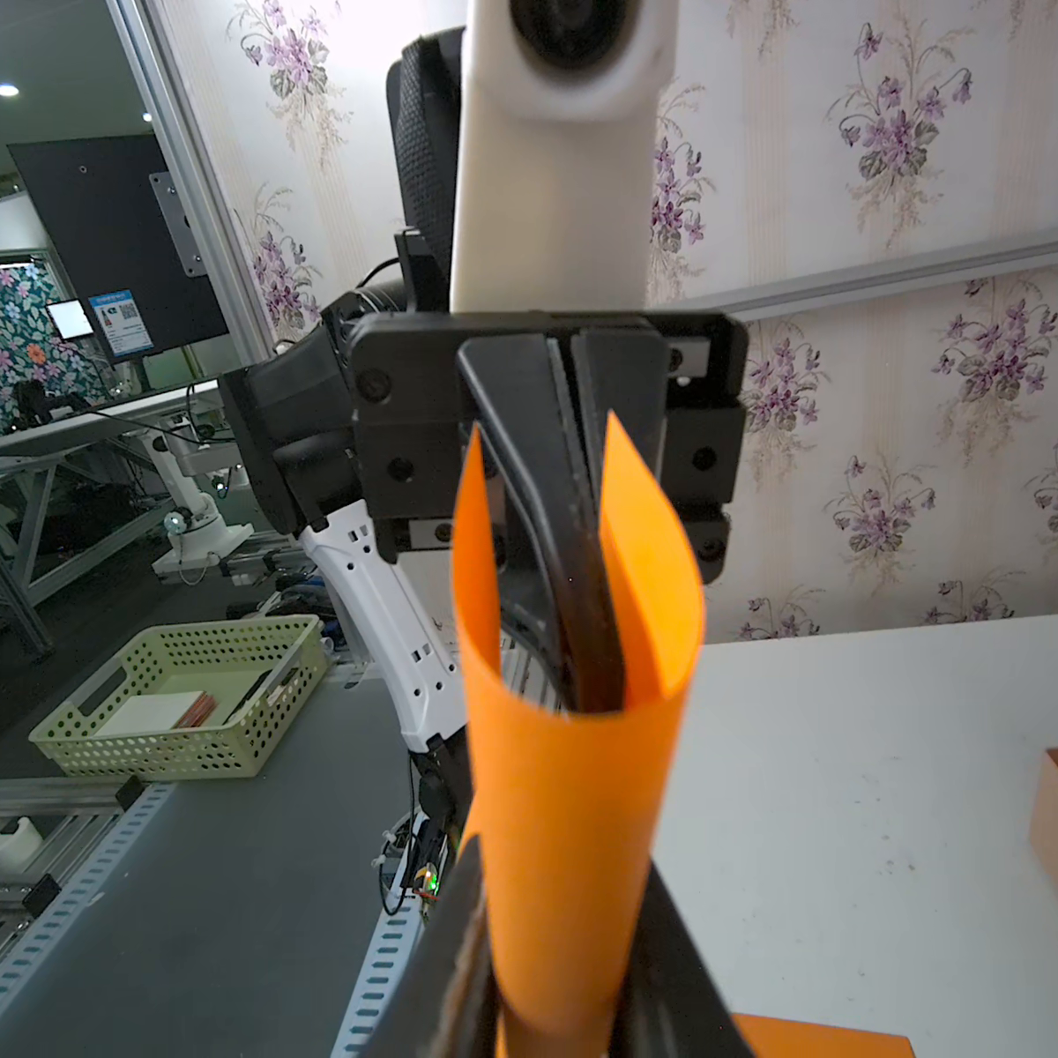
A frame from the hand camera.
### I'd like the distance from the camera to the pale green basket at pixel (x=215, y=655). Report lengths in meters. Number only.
0.886

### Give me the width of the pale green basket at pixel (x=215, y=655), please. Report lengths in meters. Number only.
0.317

